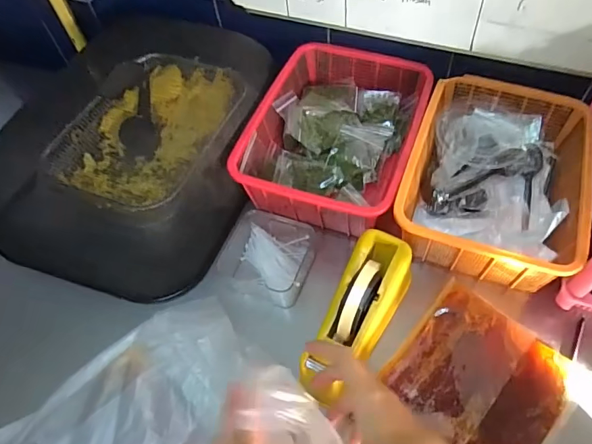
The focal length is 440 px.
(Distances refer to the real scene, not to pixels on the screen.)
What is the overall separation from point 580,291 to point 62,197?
2.282ft

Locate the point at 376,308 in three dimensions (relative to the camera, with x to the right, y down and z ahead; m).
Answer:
(0.091, 0.097, 0.487)

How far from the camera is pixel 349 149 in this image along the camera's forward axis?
26.40 inches

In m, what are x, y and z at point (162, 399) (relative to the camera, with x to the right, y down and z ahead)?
(-0.148, 0.199, 0.509)

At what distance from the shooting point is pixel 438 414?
47.4 cm

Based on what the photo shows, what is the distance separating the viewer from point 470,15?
0.586 metres

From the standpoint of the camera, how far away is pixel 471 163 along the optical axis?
61.0 centimetres

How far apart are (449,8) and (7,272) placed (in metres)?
0.701

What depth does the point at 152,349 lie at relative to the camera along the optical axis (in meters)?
0.535

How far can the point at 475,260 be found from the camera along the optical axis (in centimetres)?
54.4

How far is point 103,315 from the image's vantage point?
2.222 feet

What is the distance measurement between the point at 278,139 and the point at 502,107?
0.347 metres

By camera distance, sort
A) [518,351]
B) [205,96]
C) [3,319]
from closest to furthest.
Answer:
[518,351] < [3,319] < [205,96]

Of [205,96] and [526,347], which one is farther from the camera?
[205,96]

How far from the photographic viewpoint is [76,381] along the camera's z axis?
527mm

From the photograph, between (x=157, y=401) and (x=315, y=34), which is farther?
(x=315, y=34)

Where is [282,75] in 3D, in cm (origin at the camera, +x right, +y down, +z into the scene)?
(-2.0, -22.3, 67.3)

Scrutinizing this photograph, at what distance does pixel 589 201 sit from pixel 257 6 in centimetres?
56.6

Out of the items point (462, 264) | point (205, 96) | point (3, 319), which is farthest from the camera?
point (205, 96)

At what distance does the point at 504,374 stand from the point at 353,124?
0.418 meters

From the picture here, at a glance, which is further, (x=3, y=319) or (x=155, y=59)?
(x=155, y=59)

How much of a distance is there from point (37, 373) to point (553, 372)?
0.663 metres

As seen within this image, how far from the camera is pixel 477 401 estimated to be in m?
0.475
